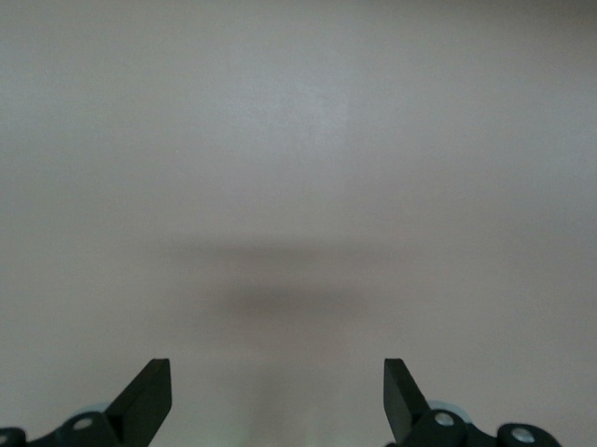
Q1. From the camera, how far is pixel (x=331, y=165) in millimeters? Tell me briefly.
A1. About 583 millimeters.

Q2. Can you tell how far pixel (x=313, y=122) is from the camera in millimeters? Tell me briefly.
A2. Around 570 millimeters.

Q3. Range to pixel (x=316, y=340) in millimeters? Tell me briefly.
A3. Close to 638 millimeters.

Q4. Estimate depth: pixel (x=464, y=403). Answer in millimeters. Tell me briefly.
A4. 665 millimeters.

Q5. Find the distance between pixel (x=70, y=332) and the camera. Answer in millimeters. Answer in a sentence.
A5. It's roughly 630 millimeters from the lens.

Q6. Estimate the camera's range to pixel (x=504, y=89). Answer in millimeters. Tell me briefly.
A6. Around 564 millimeters.

